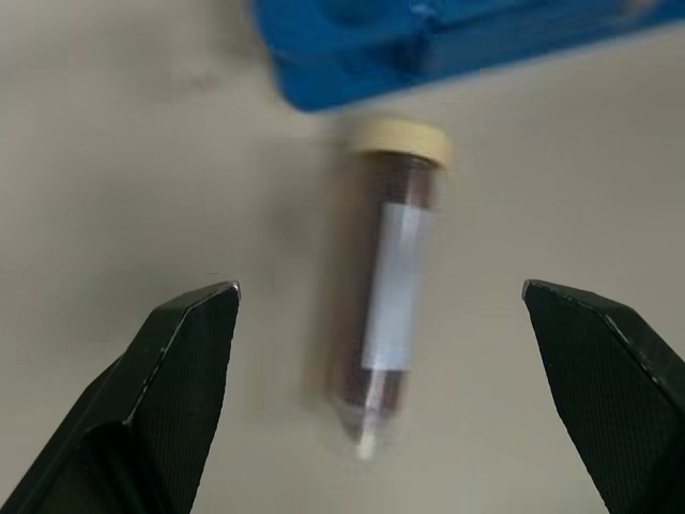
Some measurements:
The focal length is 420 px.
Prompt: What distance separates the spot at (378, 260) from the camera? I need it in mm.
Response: 147 mm

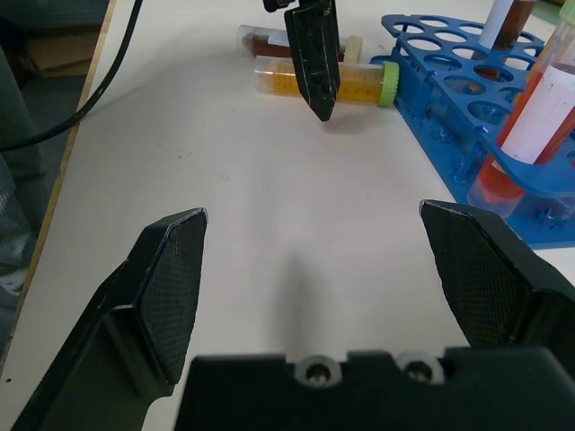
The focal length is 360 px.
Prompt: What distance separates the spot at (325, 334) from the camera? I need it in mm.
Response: 150 mm

